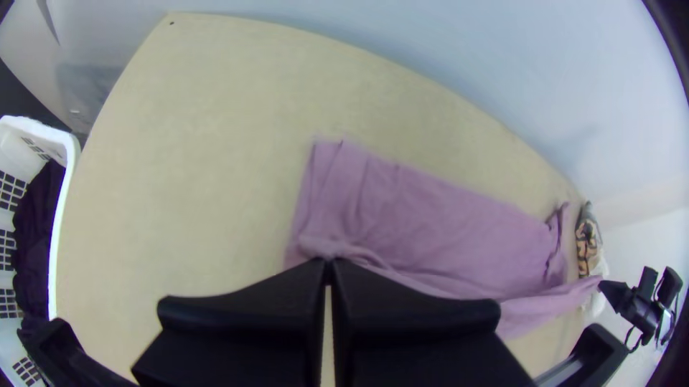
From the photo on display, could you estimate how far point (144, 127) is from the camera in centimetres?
20.0

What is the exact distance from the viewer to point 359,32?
0.277 metres

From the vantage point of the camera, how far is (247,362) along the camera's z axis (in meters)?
0.034

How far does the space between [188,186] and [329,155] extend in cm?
13.9

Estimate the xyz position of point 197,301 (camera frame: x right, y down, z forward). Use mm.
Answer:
(-26, 21, 42)

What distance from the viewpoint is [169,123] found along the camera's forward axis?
8.19 inches

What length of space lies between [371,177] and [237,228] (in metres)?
0.135

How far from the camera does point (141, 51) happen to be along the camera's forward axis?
0.687 feet

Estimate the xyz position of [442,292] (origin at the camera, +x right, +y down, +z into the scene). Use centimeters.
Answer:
(12.8, 10.5, 23.9)

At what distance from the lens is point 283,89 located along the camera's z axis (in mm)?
247

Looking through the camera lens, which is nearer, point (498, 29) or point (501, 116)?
point (498, 29)

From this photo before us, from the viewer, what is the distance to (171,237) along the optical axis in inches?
7.51

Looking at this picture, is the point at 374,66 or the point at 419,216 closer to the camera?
the point at 419,216

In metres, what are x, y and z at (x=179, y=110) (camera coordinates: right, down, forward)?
(-0.154, -0.092, 0.213)

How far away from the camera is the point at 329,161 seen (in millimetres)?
240

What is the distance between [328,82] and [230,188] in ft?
0.528

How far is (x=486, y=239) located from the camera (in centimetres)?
27.5

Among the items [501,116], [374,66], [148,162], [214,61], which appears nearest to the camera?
[148,162]

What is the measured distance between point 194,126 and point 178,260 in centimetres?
13.0

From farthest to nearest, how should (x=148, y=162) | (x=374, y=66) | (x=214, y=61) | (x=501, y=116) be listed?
(x=501, y=116) > (x=374, y=66) > (x=214, y=61) > (x=148, y=162)

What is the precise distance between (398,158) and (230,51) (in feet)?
0.771

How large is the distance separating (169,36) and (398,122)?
321mm

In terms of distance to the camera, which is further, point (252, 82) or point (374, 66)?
point (374, 66)
